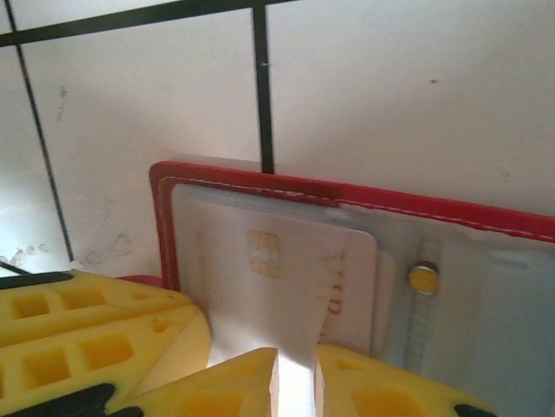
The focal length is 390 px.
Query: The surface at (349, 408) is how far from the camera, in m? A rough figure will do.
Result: approx. 0.06 m
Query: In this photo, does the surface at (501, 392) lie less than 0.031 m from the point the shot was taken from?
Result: no
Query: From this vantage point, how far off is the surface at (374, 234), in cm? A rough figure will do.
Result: approx. 8 cm
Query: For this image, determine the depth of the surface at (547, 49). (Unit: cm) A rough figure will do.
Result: approx. 6 cm
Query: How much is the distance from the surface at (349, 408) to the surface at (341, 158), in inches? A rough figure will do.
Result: approx. 2 in
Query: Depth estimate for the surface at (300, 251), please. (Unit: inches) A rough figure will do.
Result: approx. 3 in
